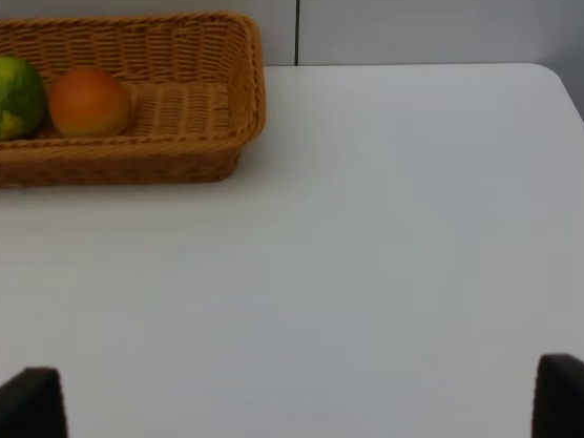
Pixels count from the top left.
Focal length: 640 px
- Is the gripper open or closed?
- The gripper is open, with its dark fingers wide apart.
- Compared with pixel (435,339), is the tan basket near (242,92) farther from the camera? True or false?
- True
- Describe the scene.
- A brown woven basket sits at the upper left on a plain white surface, holding a green round item and an orange-red round item. The rest of the surface is empty. Two dark gripper fingertips show at the bottom corners, and a pale grey panel is behind.
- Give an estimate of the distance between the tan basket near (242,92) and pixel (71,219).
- approx 7.3 in
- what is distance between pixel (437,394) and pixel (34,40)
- I get 19.1 in.
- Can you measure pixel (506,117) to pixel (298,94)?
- ~7.9 in
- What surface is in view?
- A smooth white tabletop.
